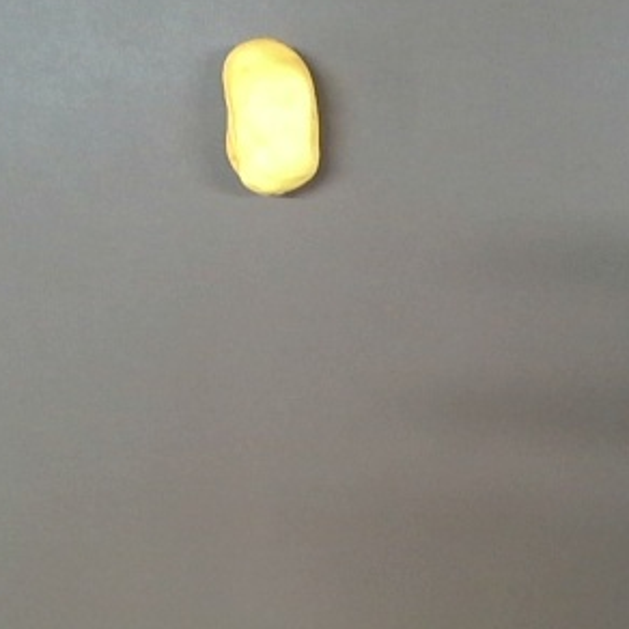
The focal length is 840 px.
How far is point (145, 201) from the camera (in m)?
0.561
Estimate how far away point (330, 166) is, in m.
0.551
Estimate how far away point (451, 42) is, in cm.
52.7
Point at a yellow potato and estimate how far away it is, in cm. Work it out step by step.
Location: (270, 87)
Opposite edges: (266, 39), (276, 195)
Apparent span = √((276 - 266)² + (195 - 39)²) = 156 px
Physical span ≈ 9.2 cm
Depth = focal length × physical span / apparent span = 840 × 9.2 / 156 = 49.5 cm
